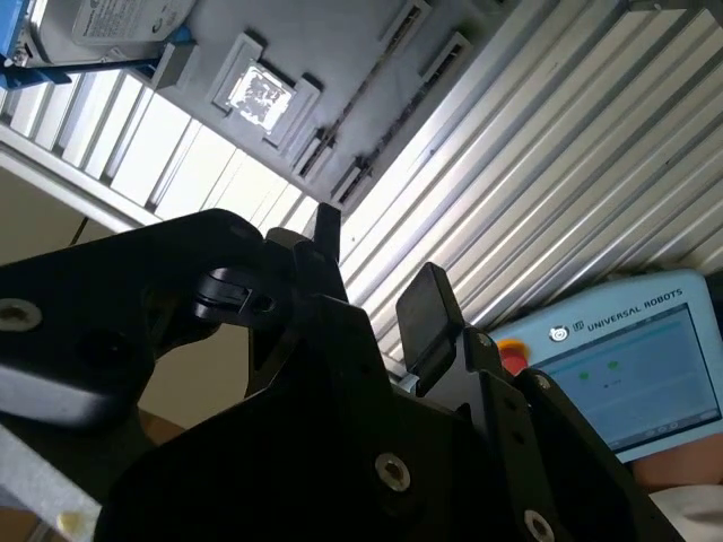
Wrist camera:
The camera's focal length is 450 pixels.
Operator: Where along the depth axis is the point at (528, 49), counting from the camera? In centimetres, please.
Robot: That's 31.4 centimetres.
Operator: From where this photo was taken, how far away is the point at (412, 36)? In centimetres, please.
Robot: Close to 30.3 centimetres.
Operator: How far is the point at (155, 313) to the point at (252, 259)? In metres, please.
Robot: That's roughly 0.026 metres.
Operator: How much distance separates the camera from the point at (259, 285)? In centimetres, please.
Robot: Its depth is about 9.8 centimetres.
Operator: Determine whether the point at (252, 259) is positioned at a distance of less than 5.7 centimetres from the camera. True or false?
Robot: False.
